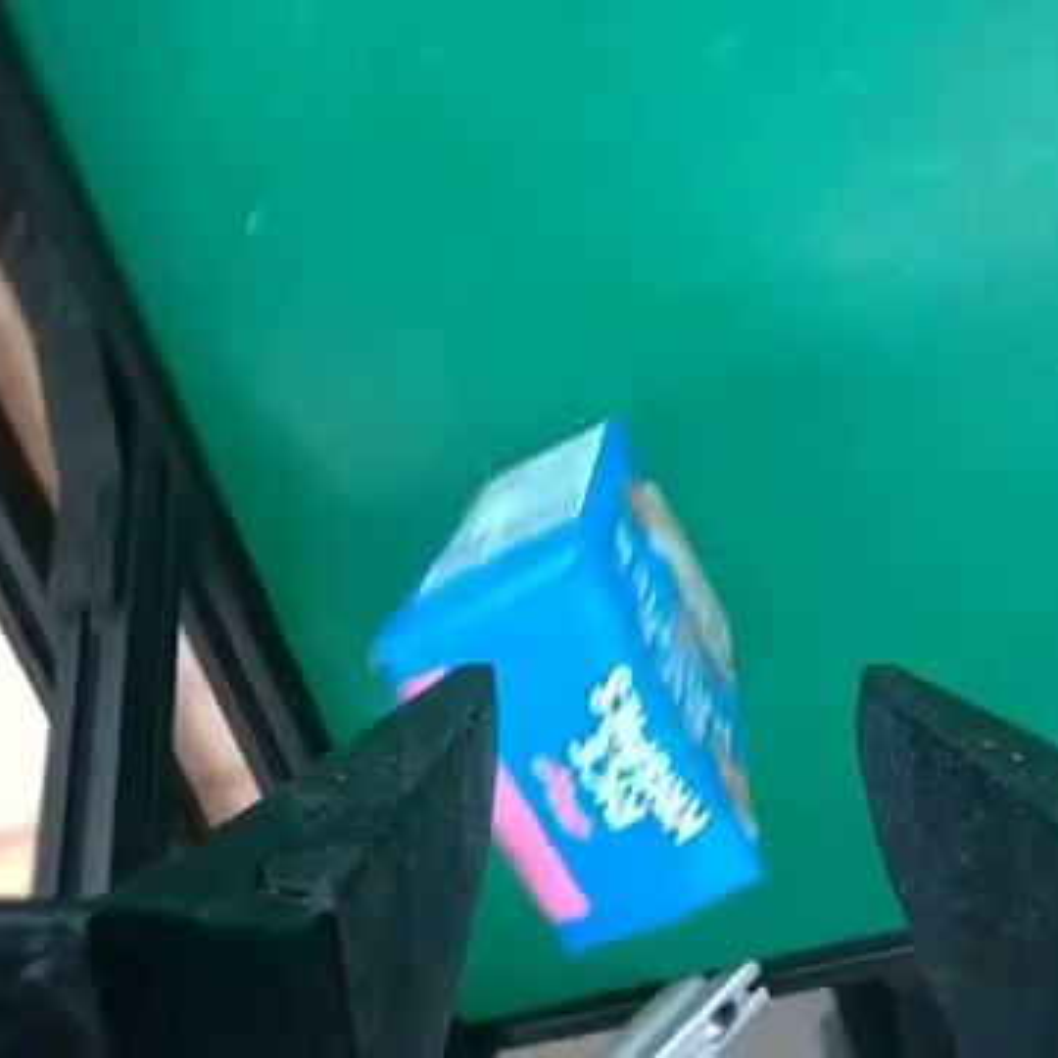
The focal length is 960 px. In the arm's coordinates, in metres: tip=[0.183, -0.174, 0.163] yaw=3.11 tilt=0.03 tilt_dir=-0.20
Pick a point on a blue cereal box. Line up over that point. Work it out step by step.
Blue cereal box: pixel (562, 598)
Spot straight below the gripper: (652, 402)
Gap right in the image ≈ -0.017 m
Gap up in the image ≈ -0.008 m
Image right, in the arm's axes = (cos(yaw), sin(yaw)) = (cos(3.11), sin(3.11)) = (-1.000, 0.032)
Image up, in the arm's axes = (-sin(yaw), cos(yaw)) = (-0.032, -1.000)
Move = gap right × image right + gap up × image up = -0.017 × (-1.000, 0.032) + (-0.008) × (-0.032, -1.000) = (0.017, 0.007) m
New position = tip + move = (0.183, -0.174) + (0.017, 0.007) = (0.200, -0.167) m
Length of the move = √(0.017² + 0.007²) = 0.018 m
Already lined up (within 0.02 m)? 0.018 < 0.02, so yes
